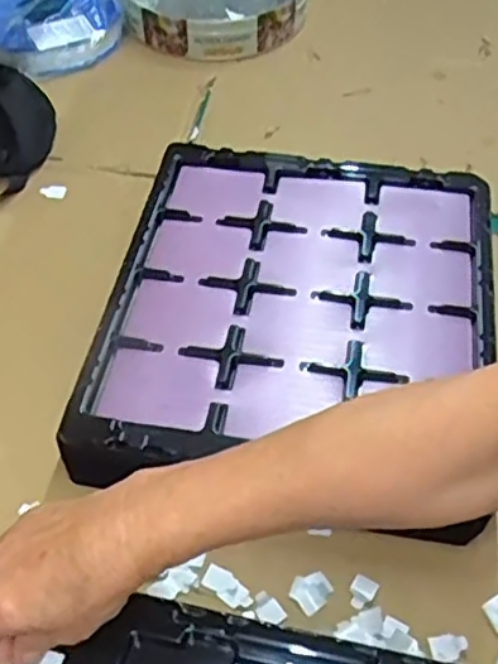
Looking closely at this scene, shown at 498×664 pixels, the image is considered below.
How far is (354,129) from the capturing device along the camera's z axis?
925mm

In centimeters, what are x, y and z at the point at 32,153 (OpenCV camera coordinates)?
(-23.3, -19.2, 83.8)

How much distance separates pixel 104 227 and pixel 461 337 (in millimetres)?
382

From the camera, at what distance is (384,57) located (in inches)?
37.74

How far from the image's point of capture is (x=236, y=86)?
3.073ft

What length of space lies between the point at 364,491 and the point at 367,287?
1.133ft

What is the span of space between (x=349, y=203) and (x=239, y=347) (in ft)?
0.663

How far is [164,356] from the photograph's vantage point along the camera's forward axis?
656 millimetres

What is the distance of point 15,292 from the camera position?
77.5 centimetres

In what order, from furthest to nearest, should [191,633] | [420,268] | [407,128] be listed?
1. [407,128]
2. [420,268]
3. [191,633]

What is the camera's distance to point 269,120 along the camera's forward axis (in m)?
0.909

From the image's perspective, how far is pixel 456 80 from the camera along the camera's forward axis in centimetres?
95.5

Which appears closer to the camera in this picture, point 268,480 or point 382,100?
point 268,480

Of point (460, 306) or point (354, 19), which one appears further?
point (354, 19)

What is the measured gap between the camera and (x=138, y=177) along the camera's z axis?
86.7 centimetres

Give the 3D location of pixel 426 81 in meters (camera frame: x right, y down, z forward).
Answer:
(0.216, -0.305, 0.948)

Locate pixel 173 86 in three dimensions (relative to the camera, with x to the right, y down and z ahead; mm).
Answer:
(-90, -296, 938)

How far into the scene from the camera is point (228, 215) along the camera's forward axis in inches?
29.51

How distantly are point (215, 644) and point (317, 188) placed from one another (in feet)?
1.479

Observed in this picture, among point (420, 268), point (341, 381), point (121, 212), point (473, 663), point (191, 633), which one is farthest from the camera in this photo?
point (121, 212)

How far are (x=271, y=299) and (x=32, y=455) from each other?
0.252 meters

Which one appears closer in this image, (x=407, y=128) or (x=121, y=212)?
(x=121, y=212)

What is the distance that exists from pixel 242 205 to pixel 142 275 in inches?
5.02
